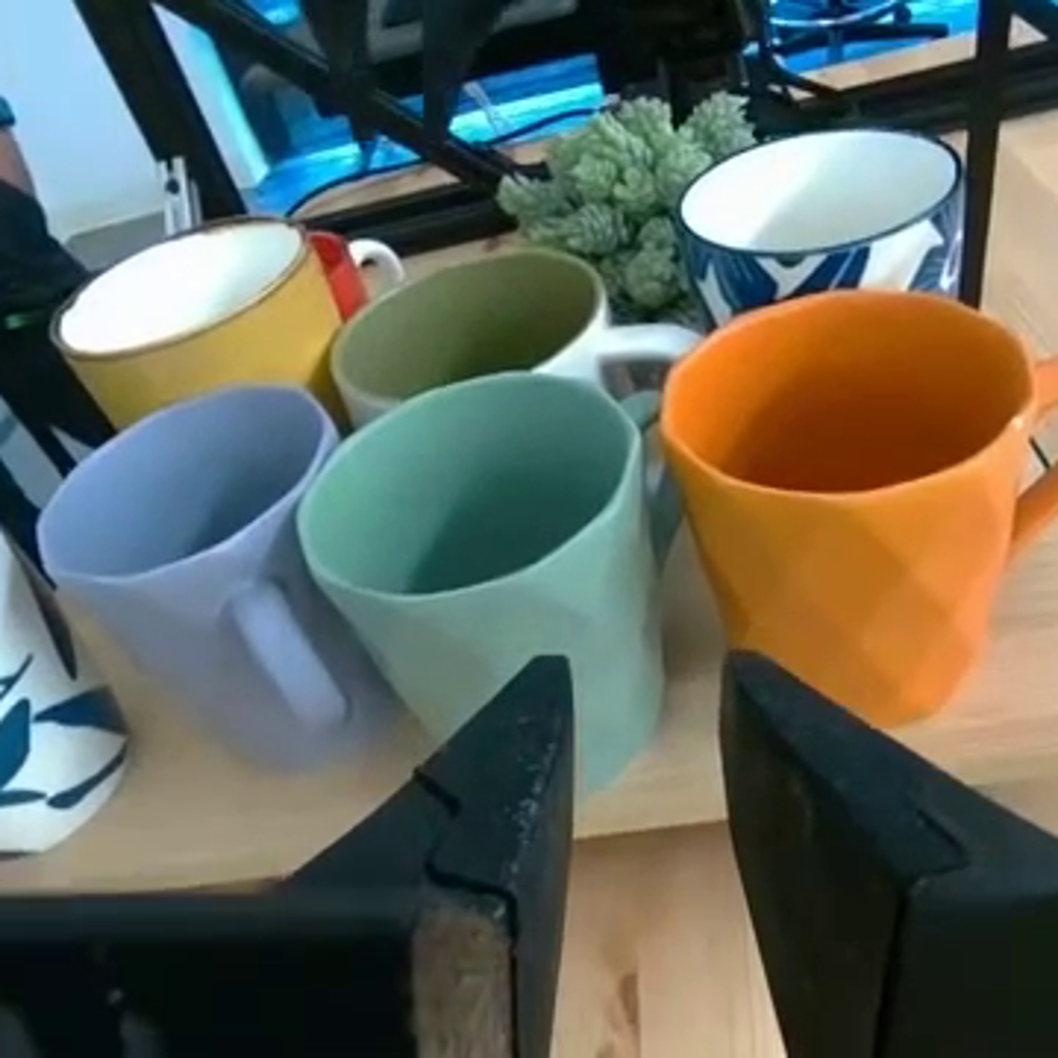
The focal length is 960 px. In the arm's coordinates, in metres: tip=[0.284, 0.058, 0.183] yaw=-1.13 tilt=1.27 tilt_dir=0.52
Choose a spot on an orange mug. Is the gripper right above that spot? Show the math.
Orange mug: at (865, 501)
Where the gripper would land: below the picture
Error right in the picture ~ 0.042 m
Error up in the picture ~ 0.087 m
Picture right, in the arm's axes = (cos(yaw), sin(yaw)) = (cos(-1.13), sin(-1.13)) = (0.427, -0.904)
Picture up, in the arm's axes = (-sin(yaw), cos(yaw)) = (0.904, 0.427)
Move = error right * picture right + error up * picture up = 0.042 * (0.427, -0.904) + 0.087 * (0.904, 0.427) = (0.097, -0.001) m
Goal = tip + move = (0.284, 0.058) + (0.097, -0.001) = (0.381, 0.057) m
Distance to move = sqrt(0.097**2 + (-0.001)**2) = 0.097 m
Lined up (within 0.02 m)? 0.097 >= 0.02, so no
